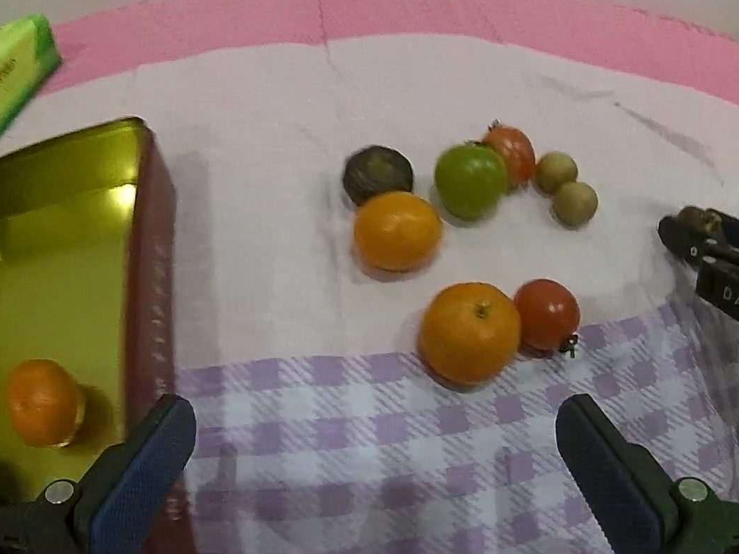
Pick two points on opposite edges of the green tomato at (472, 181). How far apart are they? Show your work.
True size ~ 3.5 cm
Edges: (439, 157), (498, 200)
Apparent size = sqrt((498 - 439)**2 + (200 - 157)**2) = 73 px
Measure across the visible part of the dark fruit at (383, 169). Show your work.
True size ~ 3.5 cm
Edges: (342, 181), (410, 163)
Apparent size = sqrt((410 - 342)**2 + (181 - 163)**2) = 70 px
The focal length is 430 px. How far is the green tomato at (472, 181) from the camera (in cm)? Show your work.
Distance from the camera = focal length * true size / apparent size = 430 * 3.5 / 73 = 20.6 cm
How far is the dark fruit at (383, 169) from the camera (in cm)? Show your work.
Distance from the camera = focal length * true size / apparent size = 430 * 3.5 / 70 = 21.5 cm
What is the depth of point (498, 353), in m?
0.158
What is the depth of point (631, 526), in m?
0.063
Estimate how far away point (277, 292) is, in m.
0.189
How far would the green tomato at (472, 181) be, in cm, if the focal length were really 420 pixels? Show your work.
Distance from the camera = focal length * true size / apparent size = 420 * 3.5 / 73 = 20.1 cm
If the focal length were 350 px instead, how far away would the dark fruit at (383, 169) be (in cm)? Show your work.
Distance from the camera = focal length * true size / apparent size = 350 * 3.5 / 70 = 17.5 cm
